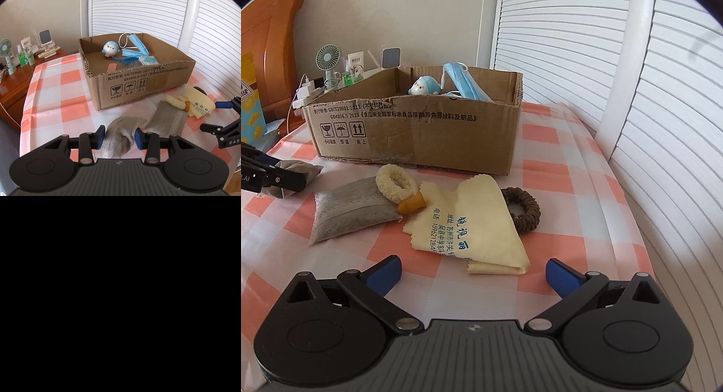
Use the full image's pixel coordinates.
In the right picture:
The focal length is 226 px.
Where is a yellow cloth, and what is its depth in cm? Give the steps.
Position in the image: (472, 223)
Endpoints: (410, 236), (514, 222)
Apparent size = sqrt((514 - 410)^2 + (236 - 222)^2) = 105 px
True size: about 7.8 cm
Distance from the camera = focal length * true size / apparent size = 226 * 7.8 / 105 = 16.8 cm
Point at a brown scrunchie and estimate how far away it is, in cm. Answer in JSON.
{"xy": [527, 207], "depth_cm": 18.5}
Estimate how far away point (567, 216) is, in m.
0.195
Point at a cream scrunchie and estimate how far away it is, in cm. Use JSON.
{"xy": [392, 182], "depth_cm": 18.1}
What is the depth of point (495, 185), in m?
0.193
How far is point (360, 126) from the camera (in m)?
0.206
